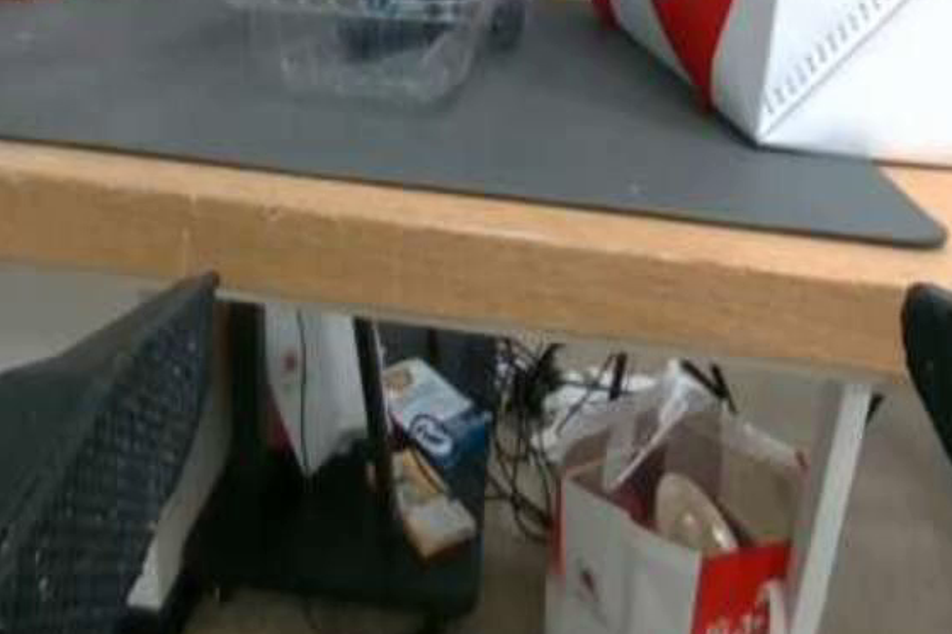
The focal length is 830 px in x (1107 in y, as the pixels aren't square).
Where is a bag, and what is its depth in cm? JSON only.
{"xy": [663, 629], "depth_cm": 96.3}
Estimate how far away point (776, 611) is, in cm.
97.2
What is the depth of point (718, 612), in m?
0.948
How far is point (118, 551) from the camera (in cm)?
8.8
